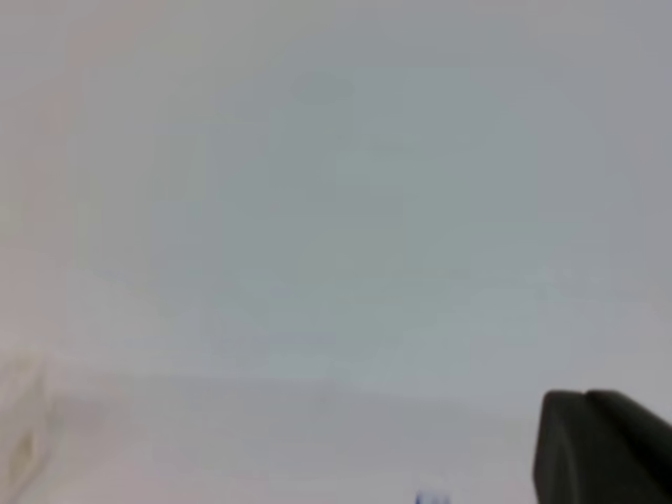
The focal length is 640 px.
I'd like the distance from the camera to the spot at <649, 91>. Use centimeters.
~52.2 cm
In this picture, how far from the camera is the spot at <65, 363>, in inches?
~24.3 in
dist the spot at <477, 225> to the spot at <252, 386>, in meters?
~0.261 m
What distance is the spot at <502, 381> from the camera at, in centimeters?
~62.4 cm
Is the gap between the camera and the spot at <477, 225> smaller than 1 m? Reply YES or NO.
YES
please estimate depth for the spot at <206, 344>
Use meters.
~0.613 m
